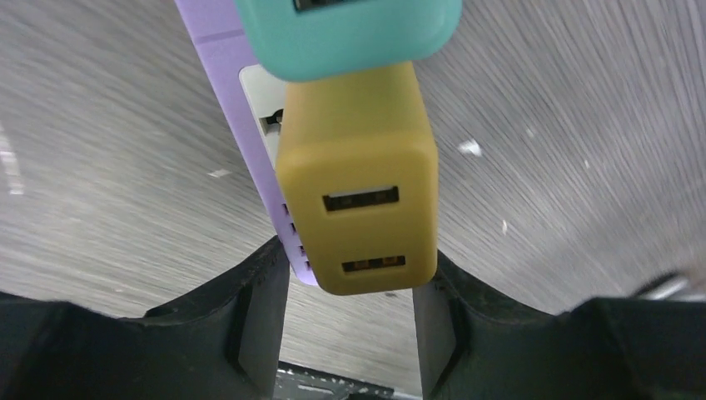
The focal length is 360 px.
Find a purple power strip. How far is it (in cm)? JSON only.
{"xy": [209, 17], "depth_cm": 7.8}
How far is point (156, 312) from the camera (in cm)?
7.5
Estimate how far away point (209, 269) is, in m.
0.178
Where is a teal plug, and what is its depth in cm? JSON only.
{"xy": [317, 39], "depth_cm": 5.7}
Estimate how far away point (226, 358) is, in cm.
7.5
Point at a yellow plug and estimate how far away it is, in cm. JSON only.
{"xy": [356, 153], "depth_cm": 6.2}
